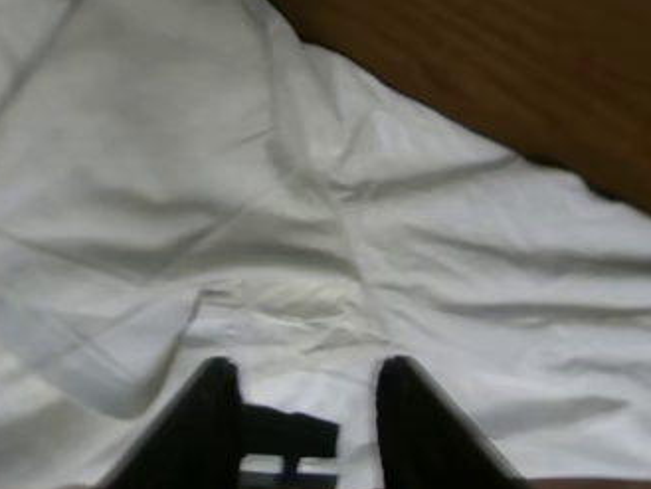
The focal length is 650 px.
(1) Should the camera pan right to bring the white cloth @ (x=192, y=200) to the centre of the shot?
[A] yes
[B] no
Solution: B
(2) If something struck the white cloth @ (x=192, y=200) on its right as seen in the photo, would the white cloth @ (x=192, y=200) move toward the edge or the middle of the frame?
[A] the middle
[B] the edge
Solution: B
